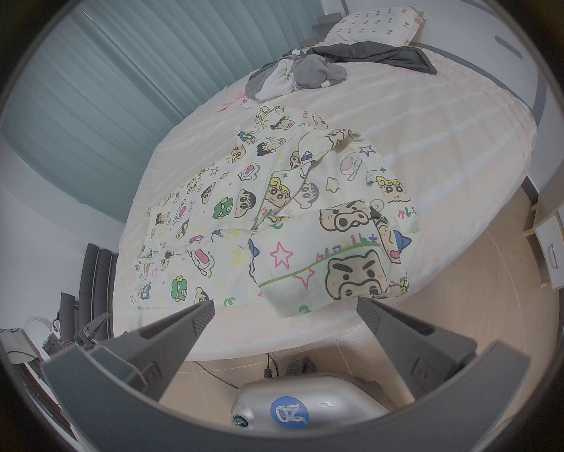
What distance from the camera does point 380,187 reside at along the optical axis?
165mm

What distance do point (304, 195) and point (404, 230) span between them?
0.13 m

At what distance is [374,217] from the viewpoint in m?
0.13

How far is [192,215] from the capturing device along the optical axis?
29.3cm

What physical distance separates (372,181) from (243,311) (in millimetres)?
234

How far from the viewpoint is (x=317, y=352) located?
0.45 meters

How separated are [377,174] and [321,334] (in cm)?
21.2

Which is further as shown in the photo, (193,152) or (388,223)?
(193,152)

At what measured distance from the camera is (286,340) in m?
0.16

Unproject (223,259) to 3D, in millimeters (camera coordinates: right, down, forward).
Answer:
(-81, 46, 204)

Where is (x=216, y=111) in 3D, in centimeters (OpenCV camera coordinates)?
(-31.1, -54.6, 58.4)

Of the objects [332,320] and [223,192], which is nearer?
[332,320]

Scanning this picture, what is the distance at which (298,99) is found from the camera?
0.34 m

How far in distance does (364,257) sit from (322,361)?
55.9 centimetres

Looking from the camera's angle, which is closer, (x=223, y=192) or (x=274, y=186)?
(x=274, y=186)

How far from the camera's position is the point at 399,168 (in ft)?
0.55

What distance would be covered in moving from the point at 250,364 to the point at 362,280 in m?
0.70

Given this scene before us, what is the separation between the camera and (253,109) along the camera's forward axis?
16.07 inches

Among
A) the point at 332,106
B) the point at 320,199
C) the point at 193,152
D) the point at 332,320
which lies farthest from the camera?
the point at 193,152

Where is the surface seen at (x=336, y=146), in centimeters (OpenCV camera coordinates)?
(8.0, -11.6, 20.0)

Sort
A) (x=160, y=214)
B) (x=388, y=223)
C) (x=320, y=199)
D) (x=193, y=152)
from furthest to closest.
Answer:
(x=193, y=152), (x=160, y=214), (x=320, y=199), (x=388, y=223)

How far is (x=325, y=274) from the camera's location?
13.0 centimetres

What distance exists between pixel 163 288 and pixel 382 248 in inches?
13.78
